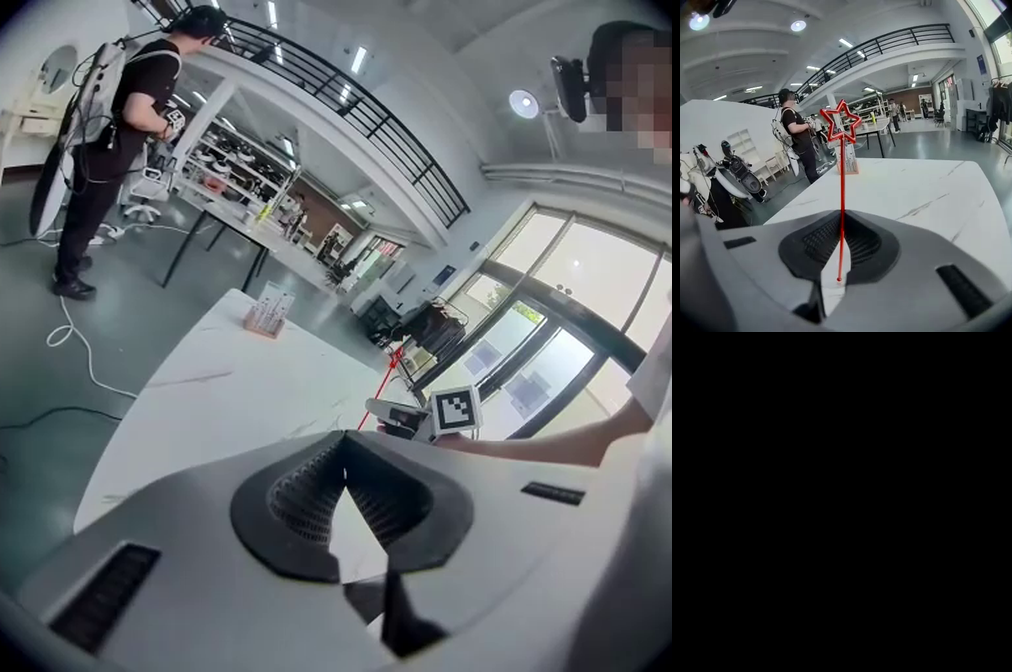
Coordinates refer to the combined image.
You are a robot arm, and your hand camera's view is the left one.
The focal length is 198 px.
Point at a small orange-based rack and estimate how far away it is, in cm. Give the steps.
Pixel: (265, 311)
Endpoints: (255, 303), (286, 315)
Apparent size = √((286 − 255)² + (315 − 303)²) = 33 px
Real size ≈ 9.2 cm
Depth = focal length × real size ÷ apparent size = 198 × 9.2 ÷ 33 = 55.2 cm
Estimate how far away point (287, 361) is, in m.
0.545
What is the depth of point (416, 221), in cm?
360.4
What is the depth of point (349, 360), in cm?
82.1
